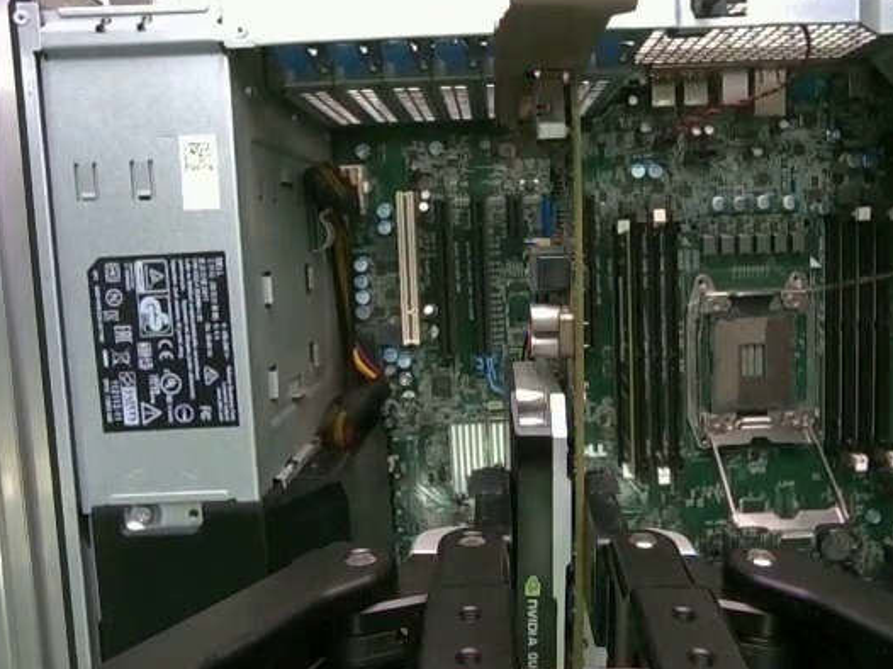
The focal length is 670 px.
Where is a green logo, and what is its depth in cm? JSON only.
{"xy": [532, 586], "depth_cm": 13.0}
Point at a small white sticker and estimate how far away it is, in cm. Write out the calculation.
Location: (199, 174)
Edge pixels: (197, 134), (201, 208)
Size in the image = √((201 − 197)² + (208 − 134)²) = 74 px
Physical size ≈ 2.6 cm
Distance from the camera = focal length × physical size / size in the image = 670 × 2.6 / 74 = 23.5 cm
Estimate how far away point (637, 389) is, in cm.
38.8
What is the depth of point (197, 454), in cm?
24.4
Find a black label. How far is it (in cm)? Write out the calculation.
Location: (163, 340)
Edge pixels: (155, 256), (170, 428)
Size in the image = √((170 − 155)² + (428 − 256)²) = 173 px
Physical size ≈ 6.3 cm
Distance from the camera = focal length × physical size / size in the image = 670 × 6.3 / 173 = 24.4 cm
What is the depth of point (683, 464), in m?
0.39
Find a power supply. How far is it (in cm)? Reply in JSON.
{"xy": [153, 123], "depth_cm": 23.4}
